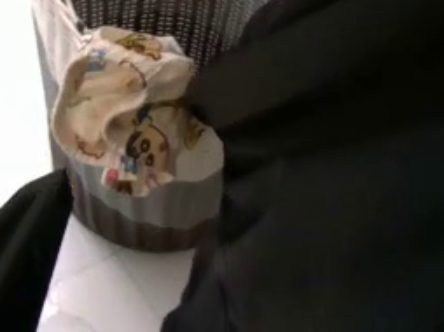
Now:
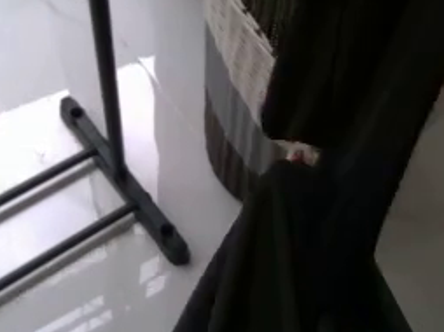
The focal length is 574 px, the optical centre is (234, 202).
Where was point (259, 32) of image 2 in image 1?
out of view
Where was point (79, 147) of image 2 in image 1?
out of view
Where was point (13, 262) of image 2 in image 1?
out of view
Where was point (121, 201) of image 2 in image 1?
out of view
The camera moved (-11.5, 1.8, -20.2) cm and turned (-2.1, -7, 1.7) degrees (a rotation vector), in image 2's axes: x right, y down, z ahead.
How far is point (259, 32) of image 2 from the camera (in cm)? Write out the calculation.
Match in image 1: out of view, so can't triangulate
Depth by eye ≈ 68.0 cm
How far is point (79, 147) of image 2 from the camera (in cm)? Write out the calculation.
Match in image 1: out of view, so can't triangulate
Depth by eye ≈ 108.3 cm
